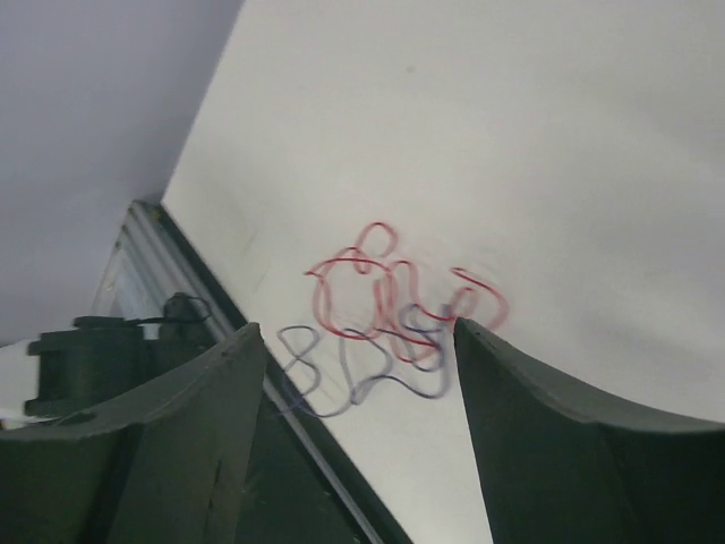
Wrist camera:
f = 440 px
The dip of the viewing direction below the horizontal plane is 50 degrees.
